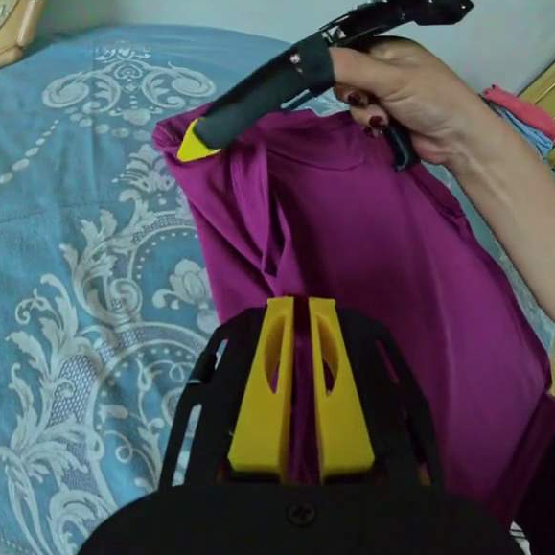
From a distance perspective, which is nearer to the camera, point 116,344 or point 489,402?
point 116,344

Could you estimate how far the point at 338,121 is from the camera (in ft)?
1.58

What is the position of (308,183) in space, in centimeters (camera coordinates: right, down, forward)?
(4.3, -13.9, 38.3)

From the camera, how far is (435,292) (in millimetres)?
383

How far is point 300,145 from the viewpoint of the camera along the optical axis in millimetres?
415

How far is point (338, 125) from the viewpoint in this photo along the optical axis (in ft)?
1.57

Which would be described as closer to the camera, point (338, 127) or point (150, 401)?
point (150, 401)

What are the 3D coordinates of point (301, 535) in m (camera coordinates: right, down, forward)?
(0.004, 0.050, 0.037)

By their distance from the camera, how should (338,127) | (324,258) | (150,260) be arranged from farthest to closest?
(338,127) > (324,258) > (150,260)

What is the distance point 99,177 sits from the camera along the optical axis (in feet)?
0.89

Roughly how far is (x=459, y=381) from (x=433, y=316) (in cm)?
10.7

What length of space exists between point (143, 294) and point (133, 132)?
9.78 inches

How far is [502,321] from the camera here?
0.43 m

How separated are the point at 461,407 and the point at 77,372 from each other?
1.517 feet

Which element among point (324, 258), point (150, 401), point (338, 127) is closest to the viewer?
point (150, 401)

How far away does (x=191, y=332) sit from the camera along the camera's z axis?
234mm

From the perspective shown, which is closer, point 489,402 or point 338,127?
point 489,402

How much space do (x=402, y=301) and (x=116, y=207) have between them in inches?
14.79

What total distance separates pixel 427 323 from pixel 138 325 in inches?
14.32

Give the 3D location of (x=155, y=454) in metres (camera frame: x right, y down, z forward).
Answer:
(-0.099, 0.134, 0.169)

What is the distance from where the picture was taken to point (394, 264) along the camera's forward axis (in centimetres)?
37.7

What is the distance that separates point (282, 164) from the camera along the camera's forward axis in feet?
1.25

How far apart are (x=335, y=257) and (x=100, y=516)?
36.4cm
